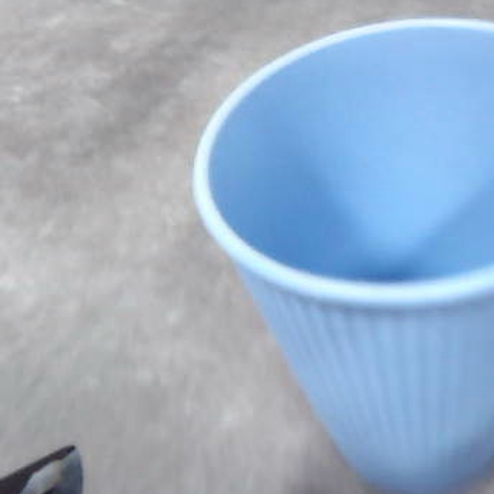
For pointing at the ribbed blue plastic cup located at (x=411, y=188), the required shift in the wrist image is up.
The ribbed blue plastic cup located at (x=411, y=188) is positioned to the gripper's right.
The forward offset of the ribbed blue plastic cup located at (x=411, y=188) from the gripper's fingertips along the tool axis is 65 millimeters.
